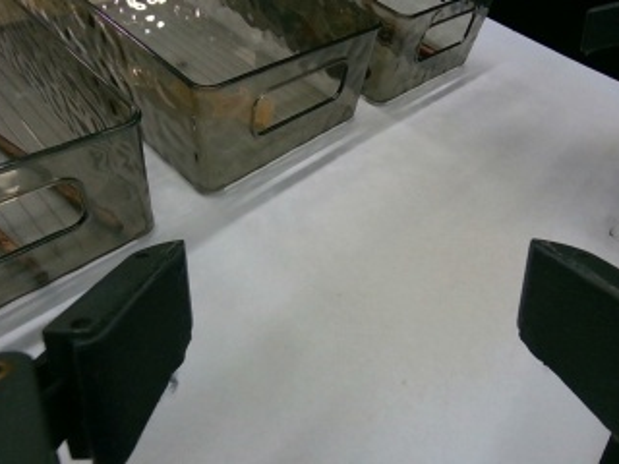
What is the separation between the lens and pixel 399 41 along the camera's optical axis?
31.4 centimetres

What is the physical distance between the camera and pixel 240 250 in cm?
24.0

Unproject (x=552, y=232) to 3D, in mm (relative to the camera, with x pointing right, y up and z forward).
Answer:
(170, -1, 288)

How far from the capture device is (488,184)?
1.020ft

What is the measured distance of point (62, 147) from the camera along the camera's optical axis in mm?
166

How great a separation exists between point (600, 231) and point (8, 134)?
407 millimetres

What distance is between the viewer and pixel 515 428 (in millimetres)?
197

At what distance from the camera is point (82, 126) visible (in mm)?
253

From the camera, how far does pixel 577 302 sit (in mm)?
75

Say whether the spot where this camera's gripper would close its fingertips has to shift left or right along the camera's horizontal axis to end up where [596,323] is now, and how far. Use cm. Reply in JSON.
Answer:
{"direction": "right", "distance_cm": 3.7}

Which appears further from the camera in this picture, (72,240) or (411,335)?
(411,335)

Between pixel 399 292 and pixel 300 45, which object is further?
pixel 300 45

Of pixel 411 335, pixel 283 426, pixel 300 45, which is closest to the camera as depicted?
pixel 283 426

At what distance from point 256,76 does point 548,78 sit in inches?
14.56

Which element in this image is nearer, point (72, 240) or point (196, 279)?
point (72, 240)

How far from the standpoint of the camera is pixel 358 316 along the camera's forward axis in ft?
0.736

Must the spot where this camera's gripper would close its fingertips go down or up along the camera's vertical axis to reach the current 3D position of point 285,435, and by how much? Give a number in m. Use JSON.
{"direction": "down", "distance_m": 0.081}

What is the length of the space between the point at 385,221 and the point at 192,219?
12.0cm

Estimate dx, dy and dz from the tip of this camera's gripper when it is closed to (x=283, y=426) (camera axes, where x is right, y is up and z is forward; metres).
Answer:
(-0.025, -0.077, 0.070)

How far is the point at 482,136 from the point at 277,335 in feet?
0.829

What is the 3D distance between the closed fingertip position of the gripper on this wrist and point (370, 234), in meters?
0.151

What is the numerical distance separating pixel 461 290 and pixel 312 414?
0.115 meters

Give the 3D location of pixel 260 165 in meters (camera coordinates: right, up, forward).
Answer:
(-0.033, 0.044, 0.281)

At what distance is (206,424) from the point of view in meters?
0.180

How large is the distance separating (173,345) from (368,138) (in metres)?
0.267

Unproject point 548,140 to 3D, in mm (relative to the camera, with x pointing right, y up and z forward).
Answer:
(212, 82, 364)

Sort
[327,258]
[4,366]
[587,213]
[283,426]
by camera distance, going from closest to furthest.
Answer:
[4,366], [283,426], [327,258], [587,213]
